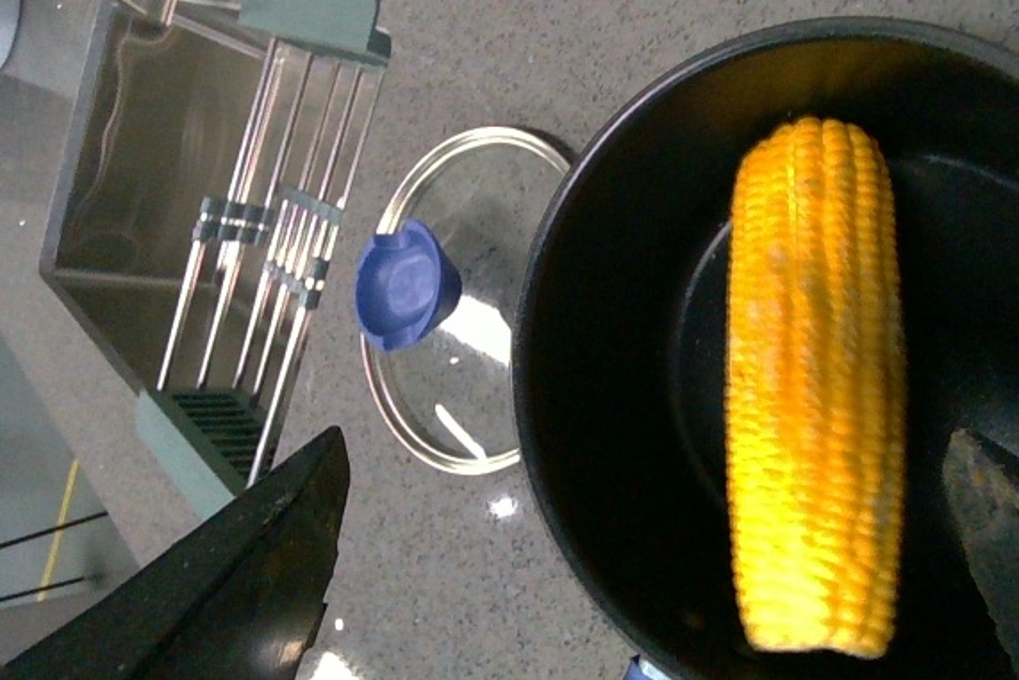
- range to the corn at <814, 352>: 19.9cm
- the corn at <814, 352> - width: 5.0cm
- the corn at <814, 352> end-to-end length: 15.0cm
